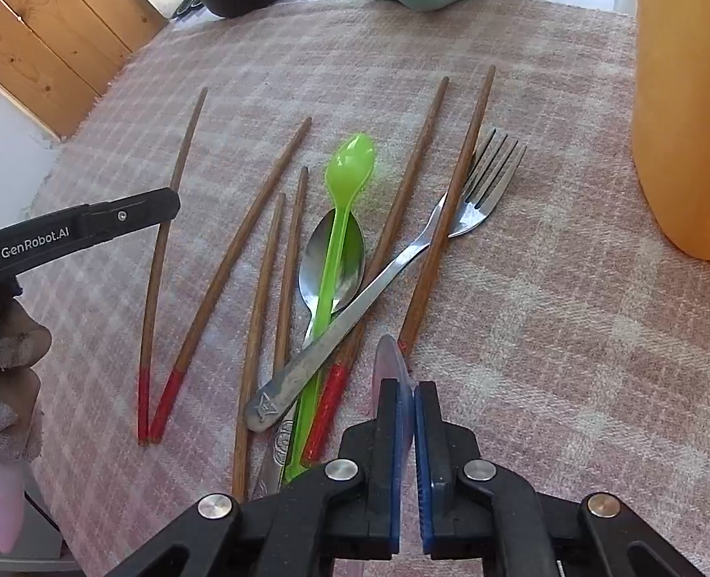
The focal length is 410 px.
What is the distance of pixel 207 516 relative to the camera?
66 millimetres

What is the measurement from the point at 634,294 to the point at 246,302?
0.190 meters

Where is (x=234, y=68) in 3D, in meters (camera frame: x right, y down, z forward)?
(-0.119, -0.206, 0.331)

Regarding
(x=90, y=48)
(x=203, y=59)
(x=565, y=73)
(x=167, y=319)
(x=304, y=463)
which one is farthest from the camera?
(x=90, y=48)

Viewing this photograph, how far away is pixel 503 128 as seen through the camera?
0.625 feet

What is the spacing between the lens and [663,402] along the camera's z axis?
0.385ft

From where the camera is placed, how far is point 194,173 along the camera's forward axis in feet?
0.932

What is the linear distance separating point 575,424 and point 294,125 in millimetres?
240

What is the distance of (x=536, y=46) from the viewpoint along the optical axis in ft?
0.662

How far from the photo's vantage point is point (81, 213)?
0.140m

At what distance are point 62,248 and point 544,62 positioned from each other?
269 millimetres

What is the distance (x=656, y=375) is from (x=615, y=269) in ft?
0.159

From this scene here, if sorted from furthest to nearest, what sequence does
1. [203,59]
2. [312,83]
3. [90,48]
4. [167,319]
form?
[90,48] → [203,59] → [312,83] → [167,319]

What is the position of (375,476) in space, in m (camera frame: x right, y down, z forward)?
(0.004, 0.041, 0.081)

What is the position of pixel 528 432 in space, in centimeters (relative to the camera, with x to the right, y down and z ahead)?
(6.5, 5.5, 13.6)

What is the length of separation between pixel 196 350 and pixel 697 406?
0.813 feet

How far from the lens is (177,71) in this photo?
39.4 cm

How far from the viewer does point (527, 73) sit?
19.7 centimetres

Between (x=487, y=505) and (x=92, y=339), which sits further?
(x=92, y=339)

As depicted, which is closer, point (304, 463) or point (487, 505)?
point (487, 505)

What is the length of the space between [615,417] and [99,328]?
333mm

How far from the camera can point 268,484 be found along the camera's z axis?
17.1 cm

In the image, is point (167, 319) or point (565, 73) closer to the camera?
point (565, 73)
